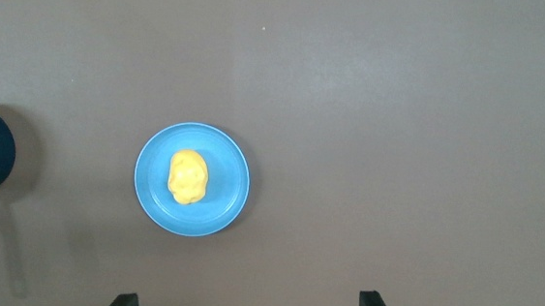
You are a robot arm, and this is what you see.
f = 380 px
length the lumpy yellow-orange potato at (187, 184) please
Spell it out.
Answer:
nine centimetres
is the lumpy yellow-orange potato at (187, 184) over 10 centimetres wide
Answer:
nope
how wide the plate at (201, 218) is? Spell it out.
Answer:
twenty centimetres
